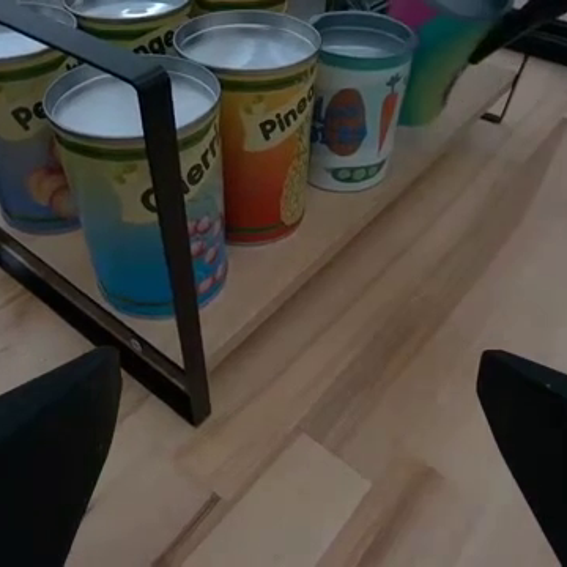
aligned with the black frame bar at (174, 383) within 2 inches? No
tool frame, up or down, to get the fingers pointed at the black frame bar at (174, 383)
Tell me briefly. The gripper should go down.
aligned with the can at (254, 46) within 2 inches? No
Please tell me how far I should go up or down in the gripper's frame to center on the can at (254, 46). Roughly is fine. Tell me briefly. The gripper should go 8 centimetres up.
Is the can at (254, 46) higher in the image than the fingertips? Yes.
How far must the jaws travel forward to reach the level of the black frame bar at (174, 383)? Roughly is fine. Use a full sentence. The approach depth from the fingertips to the black frame bar at (174, 383) is about 12 centimetres.
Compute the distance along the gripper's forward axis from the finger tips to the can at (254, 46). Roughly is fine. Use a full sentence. Counting only the direction the gripper points, the can at (254, 46) is ahead of the jaw tips by 16 centimetres.
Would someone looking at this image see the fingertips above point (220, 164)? No.
